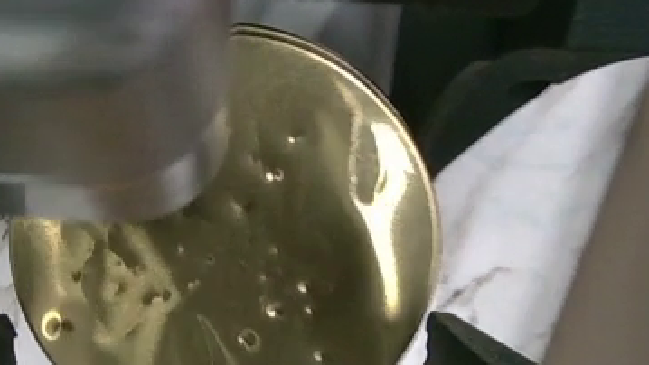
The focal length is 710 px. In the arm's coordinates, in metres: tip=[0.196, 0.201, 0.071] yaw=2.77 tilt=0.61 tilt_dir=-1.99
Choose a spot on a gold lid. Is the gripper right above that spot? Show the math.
Gold lid: at (237, 317)
Going straight down, the gripper lands at: (216, 332)
Error right in the image ≈ 0.004 m
Error up in the image ≈ 0.006 m
Image right, in the arm's axes = (cos(yaw), sin(yaw)) = (cos(2.77), sin(2.77)) = (-0.932, 0.363)
Image up, in the arm's axes = (-sin(yaw), cos(yaw)) = (-0.363, -0.932)
Move = error right × image right + error up × image up = 0.004 × (-0.932, 0.363) + 0.006 × (-0.363, -0.932) = (-0.006, -0.004) m
Target = tip + move = (0.196, 0.201) + (-0.006, -0.004) = (0.190, 0.197) m
Distance to move = √((-0.006)² + (-0.004)²) = 0.007 m
Lined up (within 0.02 m)? 0.007 < 0.02, so yes
